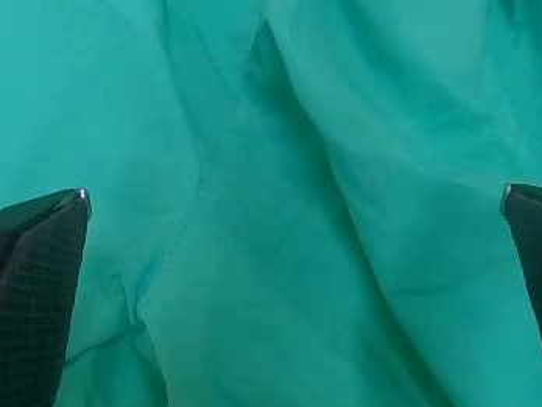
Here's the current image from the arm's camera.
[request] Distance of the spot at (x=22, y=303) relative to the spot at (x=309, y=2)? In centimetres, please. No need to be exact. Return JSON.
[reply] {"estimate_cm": 13}
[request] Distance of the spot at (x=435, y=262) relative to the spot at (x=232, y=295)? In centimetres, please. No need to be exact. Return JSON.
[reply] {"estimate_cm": 5}
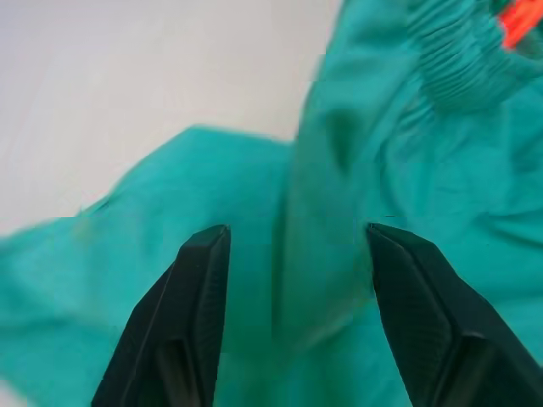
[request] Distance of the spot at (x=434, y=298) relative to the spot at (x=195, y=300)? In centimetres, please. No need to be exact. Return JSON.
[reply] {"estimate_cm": 5}
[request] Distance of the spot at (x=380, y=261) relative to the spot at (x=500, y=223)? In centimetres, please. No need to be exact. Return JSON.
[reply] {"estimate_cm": 9}
